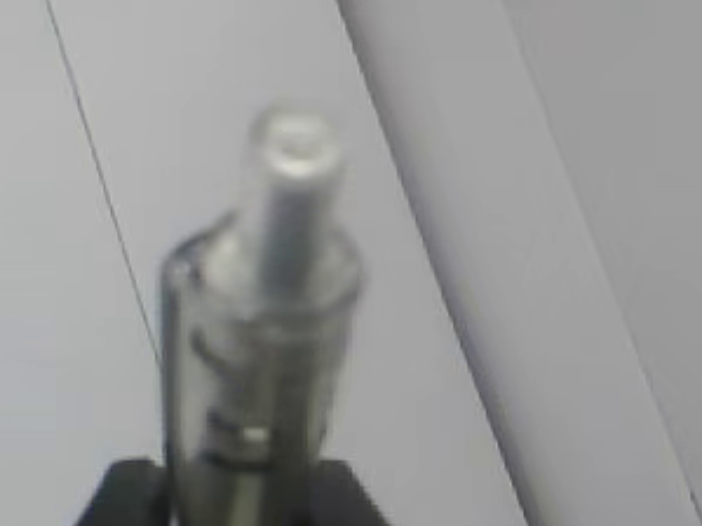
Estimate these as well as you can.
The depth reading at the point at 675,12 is one hundred nine centimetres.
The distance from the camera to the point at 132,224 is one hundred twenty-four centimetres.
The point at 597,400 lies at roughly one hundred twenty-nine centimetres from the camera.
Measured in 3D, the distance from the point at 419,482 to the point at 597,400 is twenty-two centimetres.
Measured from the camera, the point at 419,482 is one hundred thirty-four centimetres away.
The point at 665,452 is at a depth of one hundred twenty-three centimetres.
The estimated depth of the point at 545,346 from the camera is one hundred thirty-four centimetres.
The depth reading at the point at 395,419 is one hundred thirty-five centimetres.
